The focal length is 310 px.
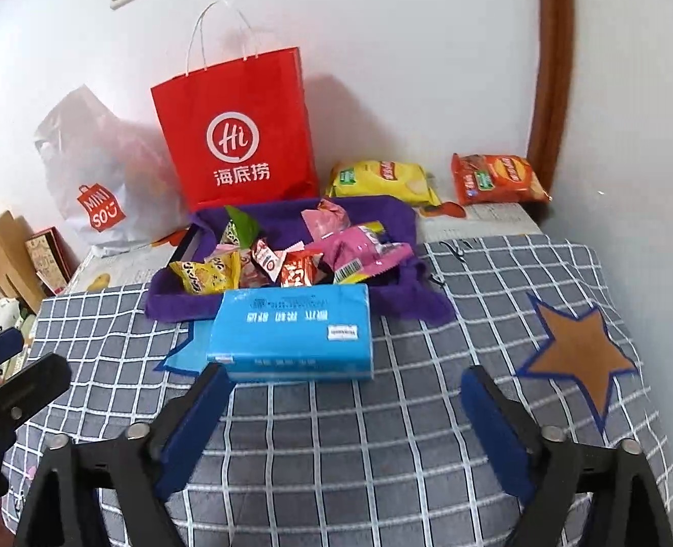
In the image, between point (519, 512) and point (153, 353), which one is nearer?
point (519, 512)

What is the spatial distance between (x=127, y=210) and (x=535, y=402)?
0.63 metres

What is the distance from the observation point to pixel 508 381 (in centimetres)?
26.8

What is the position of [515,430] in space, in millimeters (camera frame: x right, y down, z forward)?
(48, 43, 67)

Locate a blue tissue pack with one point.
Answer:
(294, 330)

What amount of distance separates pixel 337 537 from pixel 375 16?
0.69 metres

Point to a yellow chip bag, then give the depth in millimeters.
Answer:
(383, 180), 508 millimeters

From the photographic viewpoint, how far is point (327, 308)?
11.39 inches

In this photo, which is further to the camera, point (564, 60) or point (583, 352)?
point (564, 60)

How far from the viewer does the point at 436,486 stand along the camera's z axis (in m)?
0.21

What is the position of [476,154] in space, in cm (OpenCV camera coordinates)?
(28.9, -24.9, 57.2)

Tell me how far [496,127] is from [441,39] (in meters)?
0.22

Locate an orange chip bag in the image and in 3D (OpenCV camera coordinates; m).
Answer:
(497, 180), at (0.295, -0.173, 0.504)

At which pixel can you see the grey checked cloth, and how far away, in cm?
[579, 348], 27.7 cm

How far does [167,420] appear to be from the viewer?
7.3 centimetres

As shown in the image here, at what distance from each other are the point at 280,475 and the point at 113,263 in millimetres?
490

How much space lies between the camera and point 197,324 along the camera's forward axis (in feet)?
1.19

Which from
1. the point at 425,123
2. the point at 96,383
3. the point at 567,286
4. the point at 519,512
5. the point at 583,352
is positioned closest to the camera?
the point at 519,512

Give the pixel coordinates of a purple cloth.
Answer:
(390,221)

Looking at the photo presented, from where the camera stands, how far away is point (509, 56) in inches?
16.82

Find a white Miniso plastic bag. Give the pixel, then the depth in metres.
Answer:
(95, 175), 0.378 metres

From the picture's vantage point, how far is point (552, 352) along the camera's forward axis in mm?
281

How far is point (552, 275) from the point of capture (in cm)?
36.9
